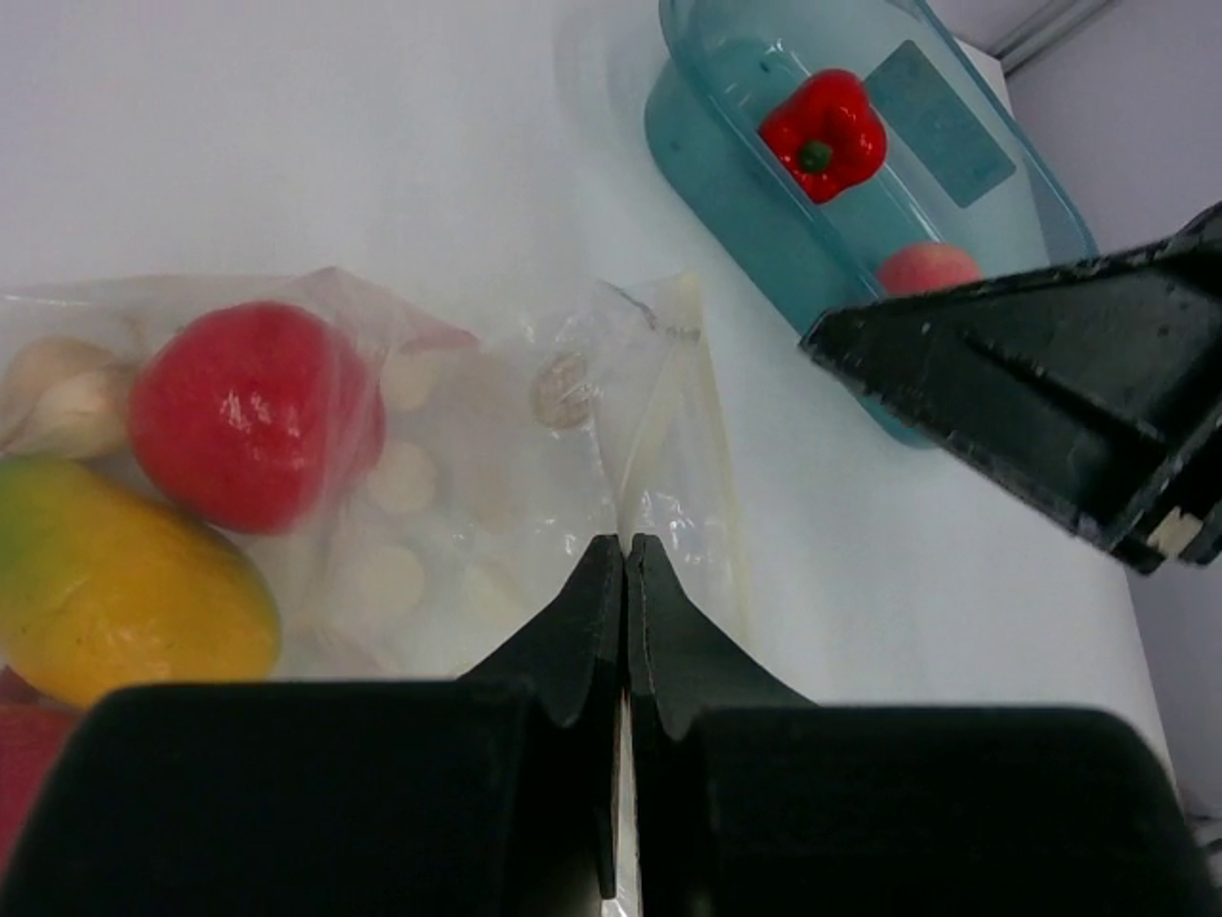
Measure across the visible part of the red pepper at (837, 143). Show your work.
Real size ~ 7.2 cm
Edges: (795, 92), (868, 181)
Size in the image = sqrt((868 - 795)**2 + (181 - 92)**2) = 115 px
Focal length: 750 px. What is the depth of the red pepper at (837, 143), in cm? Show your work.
Depth = focal length * real size / size in the image = 750 * 7.2 / 115 = 47.0 cm
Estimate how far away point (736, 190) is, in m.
0.419
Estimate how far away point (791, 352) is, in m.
0.475
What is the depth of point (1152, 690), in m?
0.588
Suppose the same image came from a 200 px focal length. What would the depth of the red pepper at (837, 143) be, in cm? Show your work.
Depth = focal length * real size / size in the image = 200 * 7.2 / 115 = 12.5 cm
